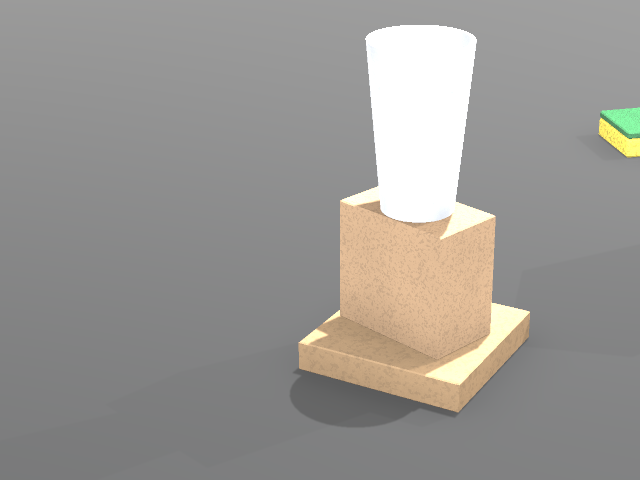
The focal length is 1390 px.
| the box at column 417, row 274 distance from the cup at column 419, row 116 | 101 millimetres. |
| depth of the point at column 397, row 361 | 866 millimetres. |
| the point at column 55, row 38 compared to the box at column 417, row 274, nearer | The box at column 417, row 274. |
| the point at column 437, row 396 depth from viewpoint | 851 millimetres. |
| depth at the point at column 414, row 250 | 852 millimetres. |
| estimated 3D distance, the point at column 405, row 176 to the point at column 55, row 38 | 897 millimetres. |
